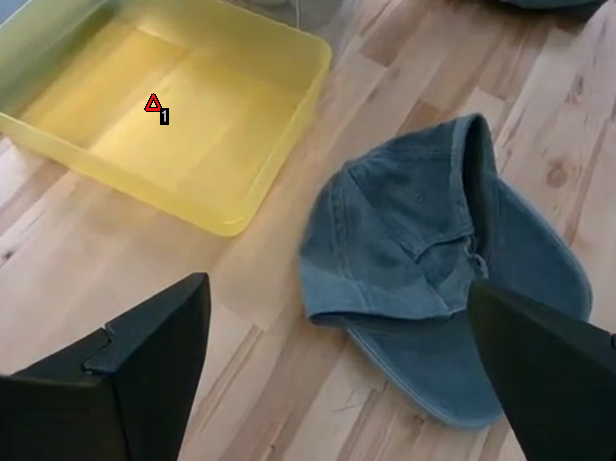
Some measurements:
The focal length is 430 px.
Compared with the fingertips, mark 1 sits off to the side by 16.6 centimetres left.
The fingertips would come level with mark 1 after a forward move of 32.9 centimetres.
